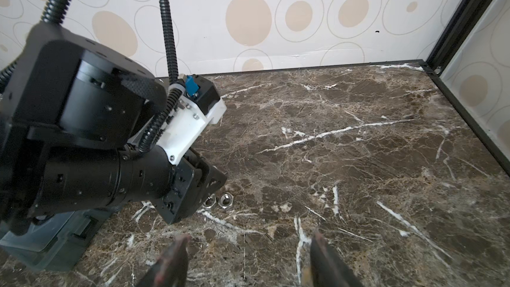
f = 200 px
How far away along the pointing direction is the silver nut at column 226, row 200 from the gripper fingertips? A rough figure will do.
I'd say 16 centimeters.
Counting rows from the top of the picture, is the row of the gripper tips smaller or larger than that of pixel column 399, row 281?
The row number is smaller for the gripper tips.
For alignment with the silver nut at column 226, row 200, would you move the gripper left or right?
Left, judging by the image.
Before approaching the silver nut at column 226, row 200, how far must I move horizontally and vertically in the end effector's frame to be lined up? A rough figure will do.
It's 3 centimeters to the left and 13 centimeters down.
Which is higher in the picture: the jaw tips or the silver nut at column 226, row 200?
The silver nut at column 226, row 200 is higher in the picture.
